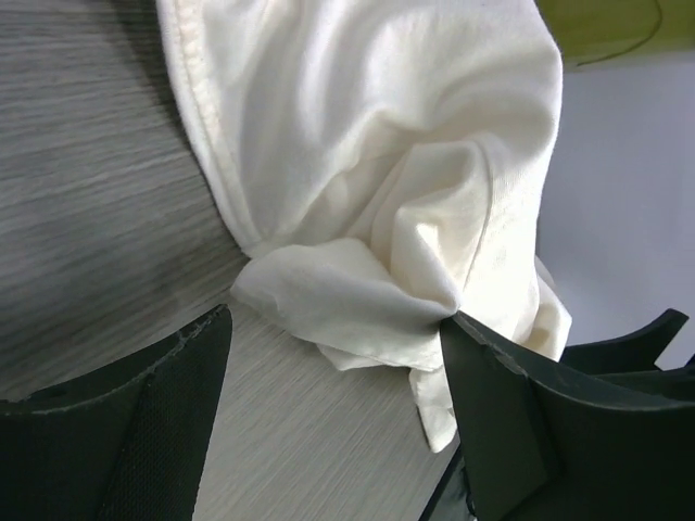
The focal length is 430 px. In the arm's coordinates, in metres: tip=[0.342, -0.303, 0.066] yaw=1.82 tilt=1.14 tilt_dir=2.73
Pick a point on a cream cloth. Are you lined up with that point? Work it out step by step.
Cream cloth: pixel (348, 299)
Where the gripper would land if lowered vertically: (338, 315)
Error right in the image ~ -0.003 m
Error up in the image ~ 0.007 m
Image right, in the arm's axes = (cos(yaw), sin(yaw)) = (cos(1.82), sin(1.82)) = (-0.247, 0.969)
Image up, in the arm's axes = (-sin(yaw), cos(yaw)) = (-0.969, -0.247)
Move = error right * image right + error up * image up = -0.003 * (-0.247, 0.969) + 0.007 * (-0.969, -0.247) = (-0.006, -0.005) m
Goal = tip + move = (0.342, -0.303) + (-0.006, -0.005) = (0.336, -0.308) m
Length of the move = sqrt((-0.006)**2 + (-0.005)**2) = 0.008 m
Lined up (within 0.02 m)? 0.008 < 0.02, so yes
